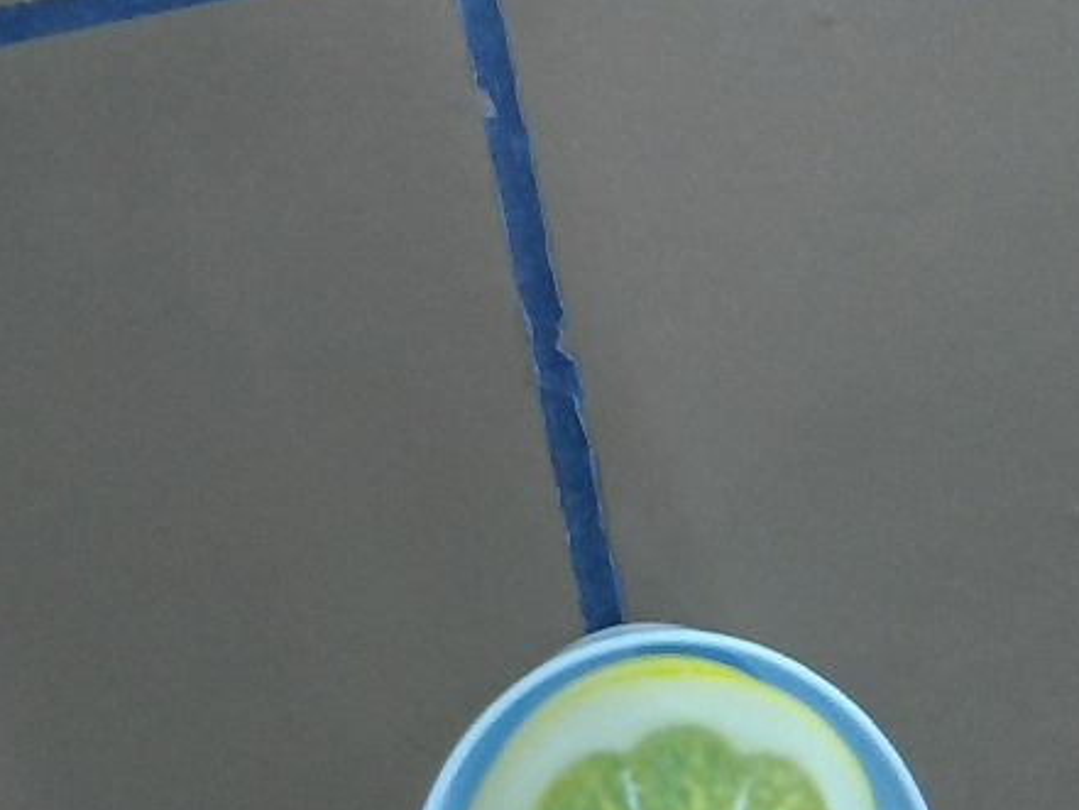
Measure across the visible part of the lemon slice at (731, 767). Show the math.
Actual span ≈ 5.0 cm
Edges: (493, 767), (860, 767)
Apparent span = 860 - 493 = 367 px
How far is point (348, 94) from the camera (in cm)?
26.8
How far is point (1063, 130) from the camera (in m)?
0.263
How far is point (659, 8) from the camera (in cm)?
26.9
